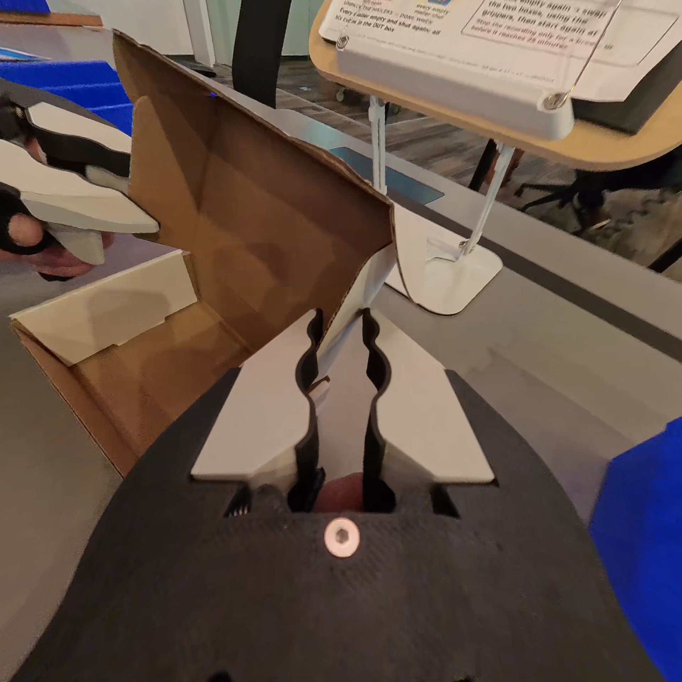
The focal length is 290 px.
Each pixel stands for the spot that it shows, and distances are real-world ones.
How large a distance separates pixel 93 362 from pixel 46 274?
9.3 cm

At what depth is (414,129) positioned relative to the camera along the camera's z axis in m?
3.170

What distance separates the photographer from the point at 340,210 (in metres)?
0.138

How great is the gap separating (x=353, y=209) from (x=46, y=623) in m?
0.245

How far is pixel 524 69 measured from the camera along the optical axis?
202 millimetres

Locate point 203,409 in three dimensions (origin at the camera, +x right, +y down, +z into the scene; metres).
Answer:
(-0.038, 0.019, 0.079)

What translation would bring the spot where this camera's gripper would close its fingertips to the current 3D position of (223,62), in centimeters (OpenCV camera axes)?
(-168.2, -398.9, 395.9)

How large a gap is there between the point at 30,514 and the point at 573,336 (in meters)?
0.464

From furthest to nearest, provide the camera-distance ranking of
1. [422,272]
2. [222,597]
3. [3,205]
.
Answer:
[422,272] → [3,205] → [222,597]

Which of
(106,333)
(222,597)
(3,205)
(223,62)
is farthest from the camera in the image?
(223,62)

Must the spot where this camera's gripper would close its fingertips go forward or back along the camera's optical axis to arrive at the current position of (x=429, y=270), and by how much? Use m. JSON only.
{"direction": "forward", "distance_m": 0.197}

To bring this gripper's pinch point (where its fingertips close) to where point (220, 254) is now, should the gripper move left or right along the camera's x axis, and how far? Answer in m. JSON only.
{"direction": "left", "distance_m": 0.085}

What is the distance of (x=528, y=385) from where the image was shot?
10.28 inches

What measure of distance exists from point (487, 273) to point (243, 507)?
0.381 meters

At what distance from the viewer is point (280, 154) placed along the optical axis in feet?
0.479

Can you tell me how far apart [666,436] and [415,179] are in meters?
0.513

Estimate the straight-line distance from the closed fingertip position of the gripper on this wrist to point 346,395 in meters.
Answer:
0.101

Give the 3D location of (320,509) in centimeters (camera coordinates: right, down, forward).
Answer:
(-1.3, 10.5, 17.8)

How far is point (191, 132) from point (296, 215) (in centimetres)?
7.9

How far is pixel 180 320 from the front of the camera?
0.794ft

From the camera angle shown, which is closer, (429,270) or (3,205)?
(3,205)

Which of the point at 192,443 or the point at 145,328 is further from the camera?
the point at 145,328

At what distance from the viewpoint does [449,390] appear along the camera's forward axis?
3.39 inches

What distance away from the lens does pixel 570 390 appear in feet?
0.862

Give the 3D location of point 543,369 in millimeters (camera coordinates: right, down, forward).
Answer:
(194, 28, 275)

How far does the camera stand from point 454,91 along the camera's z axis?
0.714 feet
